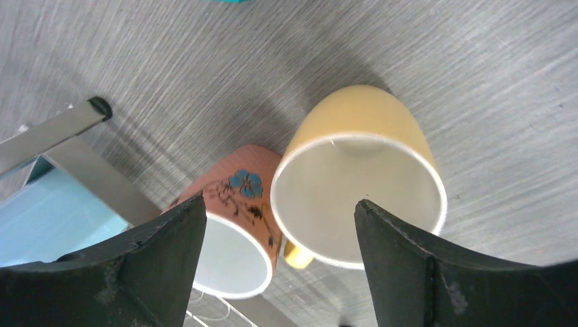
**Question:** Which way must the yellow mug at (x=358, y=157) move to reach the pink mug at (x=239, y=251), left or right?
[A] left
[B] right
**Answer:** [A] left

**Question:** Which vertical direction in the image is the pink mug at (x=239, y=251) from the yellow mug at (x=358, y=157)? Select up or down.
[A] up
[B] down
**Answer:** [B] down

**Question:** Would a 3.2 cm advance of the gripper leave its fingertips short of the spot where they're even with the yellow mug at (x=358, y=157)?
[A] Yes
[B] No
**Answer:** [A] Yes

